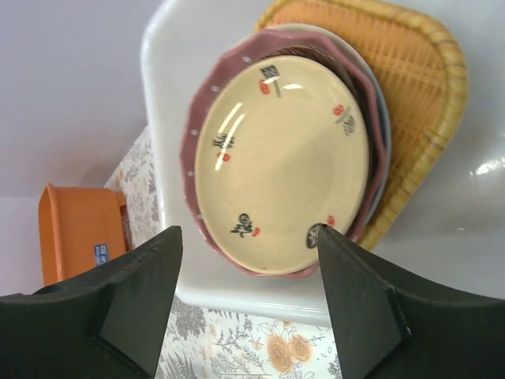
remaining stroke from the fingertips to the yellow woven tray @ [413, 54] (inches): 4.5
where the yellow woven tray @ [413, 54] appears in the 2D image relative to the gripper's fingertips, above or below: above
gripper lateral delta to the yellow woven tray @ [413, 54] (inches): right by 4.1
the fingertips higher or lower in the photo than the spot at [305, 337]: higher
